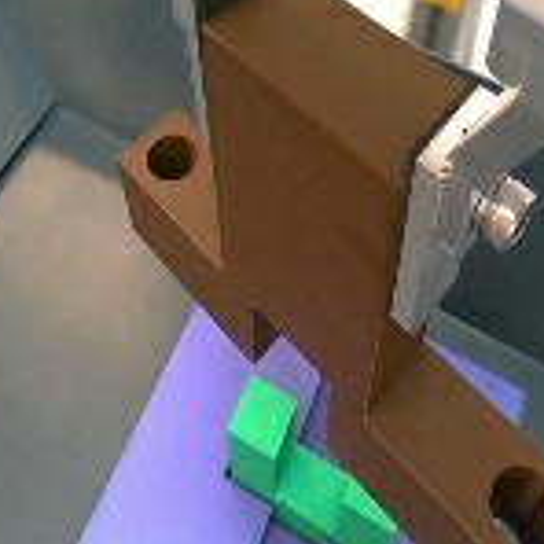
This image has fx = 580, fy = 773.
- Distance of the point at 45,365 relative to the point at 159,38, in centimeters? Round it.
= 22
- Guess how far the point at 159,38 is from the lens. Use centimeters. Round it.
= 48
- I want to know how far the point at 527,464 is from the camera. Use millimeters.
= 162
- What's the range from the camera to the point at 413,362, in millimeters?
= 179
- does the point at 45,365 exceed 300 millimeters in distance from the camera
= yes
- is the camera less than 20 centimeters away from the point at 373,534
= no
